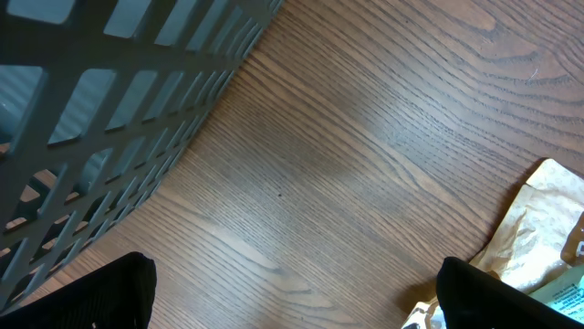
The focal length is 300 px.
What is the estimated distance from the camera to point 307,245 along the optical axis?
29.4 cm

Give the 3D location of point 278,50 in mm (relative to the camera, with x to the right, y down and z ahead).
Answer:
(-13, -98, 253)

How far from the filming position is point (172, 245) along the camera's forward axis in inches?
12.52

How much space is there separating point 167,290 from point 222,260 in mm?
82

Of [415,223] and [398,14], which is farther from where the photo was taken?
[415,223]

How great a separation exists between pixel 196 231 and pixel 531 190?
0.313 metres

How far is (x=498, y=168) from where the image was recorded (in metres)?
0.250

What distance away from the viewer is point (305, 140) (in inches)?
10.59

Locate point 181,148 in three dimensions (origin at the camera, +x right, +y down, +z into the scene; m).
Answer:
(-0.099, -0.015, 0.260)

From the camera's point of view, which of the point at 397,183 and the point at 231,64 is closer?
the point at 231,64

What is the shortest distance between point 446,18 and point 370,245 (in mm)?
204

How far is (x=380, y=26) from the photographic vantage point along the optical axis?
0.237 m

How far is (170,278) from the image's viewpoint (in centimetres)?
32.9

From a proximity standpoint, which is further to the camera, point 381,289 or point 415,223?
point 381,289

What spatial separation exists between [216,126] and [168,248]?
0.147m

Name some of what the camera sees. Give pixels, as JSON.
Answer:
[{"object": "basket", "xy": [110, 110]}]

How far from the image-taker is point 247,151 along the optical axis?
0.917 feet

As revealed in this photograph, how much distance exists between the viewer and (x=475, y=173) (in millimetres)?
254
